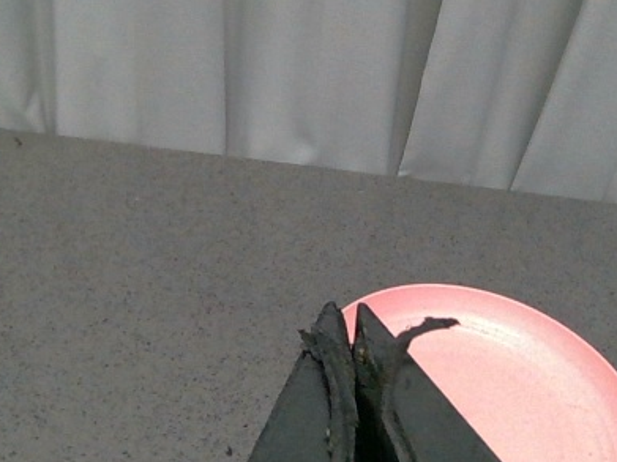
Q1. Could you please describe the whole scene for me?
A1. A pink, round plate lies on a dark grey, speckled surface, partly cut off at the right of the view. In front of it are the dark fingers of a gripper, with ragged, peeling strips of black material on them. A pale grey curtain or sheet of fabric hangs behind the surface.

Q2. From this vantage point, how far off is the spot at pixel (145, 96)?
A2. around 69.3 cm

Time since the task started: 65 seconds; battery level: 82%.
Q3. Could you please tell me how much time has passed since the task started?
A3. 65 seconds

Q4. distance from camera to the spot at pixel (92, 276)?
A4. around 53.6 cm

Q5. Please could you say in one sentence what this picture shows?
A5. The picture shows a gripper's dark, worn fingers in front of a pink plate on a speckled grey surface, with pale fabric hanging behind.

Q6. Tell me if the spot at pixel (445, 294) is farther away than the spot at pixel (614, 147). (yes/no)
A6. no

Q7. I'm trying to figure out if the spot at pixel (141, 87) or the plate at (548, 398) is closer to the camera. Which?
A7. the plate at (548, 398)

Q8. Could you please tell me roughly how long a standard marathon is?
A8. About 42.2 kilometres

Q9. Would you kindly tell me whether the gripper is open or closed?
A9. The gripper looks closed, or very nearly so.

